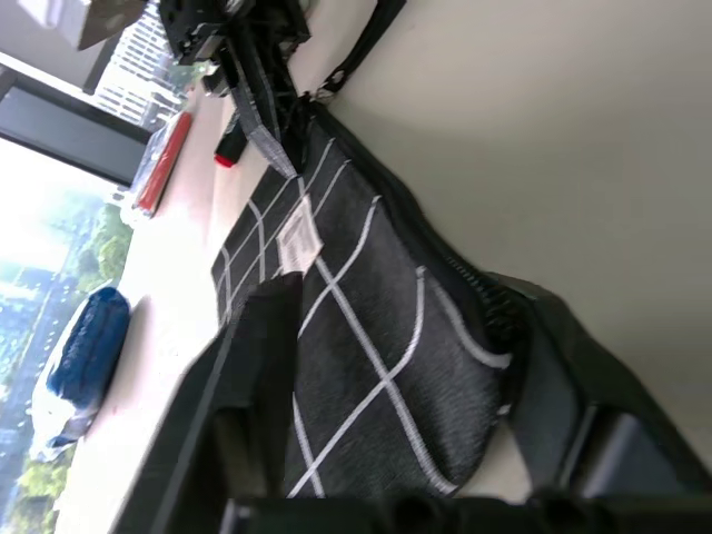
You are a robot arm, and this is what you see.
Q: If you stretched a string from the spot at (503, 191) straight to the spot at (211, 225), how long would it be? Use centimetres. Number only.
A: 27.5
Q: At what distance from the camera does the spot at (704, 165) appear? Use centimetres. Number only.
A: 7.5
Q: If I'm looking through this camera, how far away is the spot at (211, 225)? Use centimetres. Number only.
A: 34.2
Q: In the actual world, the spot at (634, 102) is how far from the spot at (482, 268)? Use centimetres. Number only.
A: 4.7
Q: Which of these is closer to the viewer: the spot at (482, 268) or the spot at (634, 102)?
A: spot at (634, 102)
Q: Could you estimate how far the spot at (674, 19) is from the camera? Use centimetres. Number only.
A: 8.7
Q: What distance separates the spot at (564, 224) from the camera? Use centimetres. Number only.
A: 9.3
